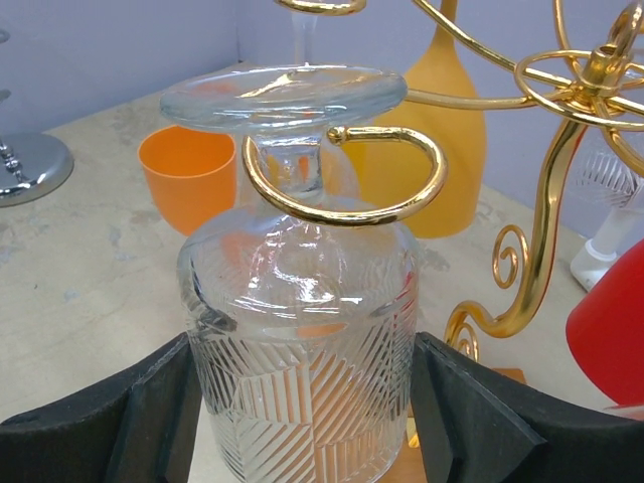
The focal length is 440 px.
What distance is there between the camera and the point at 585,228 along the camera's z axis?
0.574 metres

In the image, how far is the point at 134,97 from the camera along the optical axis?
783mm

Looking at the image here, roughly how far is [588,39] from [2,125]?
0.793 m

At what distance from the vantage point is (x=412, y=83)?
0.259 meters

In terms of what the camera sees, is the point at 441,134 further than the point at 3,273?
No

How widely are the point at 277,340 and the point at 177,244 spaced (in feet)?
1.496

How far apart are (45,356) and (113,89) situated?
51.3 cm

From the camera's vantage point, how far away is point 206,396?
11.8 centimetres

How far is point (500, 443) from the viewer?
70 mm

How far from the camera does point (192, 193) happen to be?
14.30 inches

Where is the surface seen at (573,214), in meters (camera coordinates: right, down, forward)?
(0.330, -0.035, 0.578)

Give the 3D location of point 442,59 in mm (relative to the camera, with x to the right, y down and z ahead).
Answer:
(68, -103, 251)

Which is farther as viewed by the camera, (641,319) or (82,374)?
(82,374)

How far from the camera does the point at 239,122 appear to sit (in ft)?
0.297

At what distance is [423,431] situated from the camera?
117mm

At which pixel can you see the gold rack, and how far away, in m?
[543, 252], 0.185 m

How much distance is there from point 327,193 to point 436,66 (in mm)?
181

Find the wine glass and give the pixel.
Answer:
[303,333]

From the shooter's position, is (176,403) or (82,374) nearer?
(176,403)
